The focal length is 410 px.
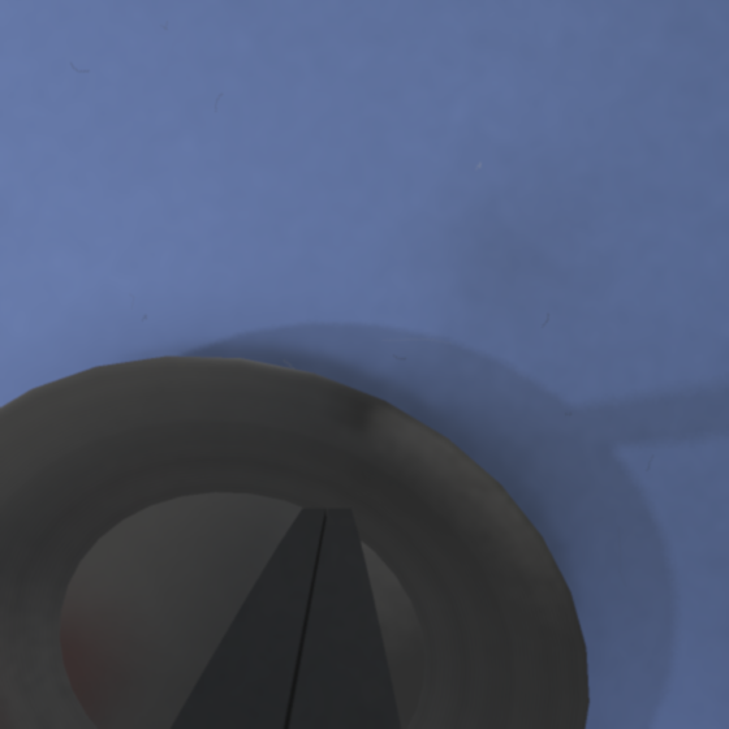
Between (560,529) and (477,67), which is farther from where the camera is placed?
(560,529)

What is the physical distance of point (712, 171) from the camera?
0.434ft

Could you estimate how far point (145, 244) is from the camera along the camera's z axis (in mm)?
144

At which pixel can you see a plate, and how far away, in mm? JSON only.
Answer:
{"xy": [199, 513], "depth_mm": 160}

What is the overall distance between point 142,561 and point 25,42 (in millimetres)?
188

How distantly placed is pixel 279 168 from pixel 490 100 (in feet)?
0.234

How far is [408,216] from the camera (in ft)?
0.455

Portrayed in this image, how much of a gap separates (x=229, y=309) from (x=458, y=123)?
0.325ft

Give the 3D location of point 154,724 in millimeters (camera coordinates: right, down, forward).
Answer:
(-93, 159, 181)

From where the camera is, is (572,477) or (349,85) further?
(572,477)

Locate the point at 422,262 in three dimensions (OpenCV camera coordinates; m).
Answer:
(0.020, -0.035, 0.141)

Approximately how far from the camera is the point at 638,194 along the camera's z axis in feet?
0.441

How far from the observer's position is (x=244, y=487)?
15.6 centimetres

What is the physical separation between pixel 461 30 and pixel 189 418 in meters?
0.152

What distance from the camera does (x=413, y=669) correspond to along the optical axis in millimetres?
170

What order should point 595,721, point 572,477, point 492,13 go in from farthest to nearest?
point 595,721 → point 572,477 → point 492,13

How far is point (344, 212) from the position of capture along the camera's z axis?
5.48 inches

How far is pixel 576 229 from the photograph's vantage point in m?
0.137
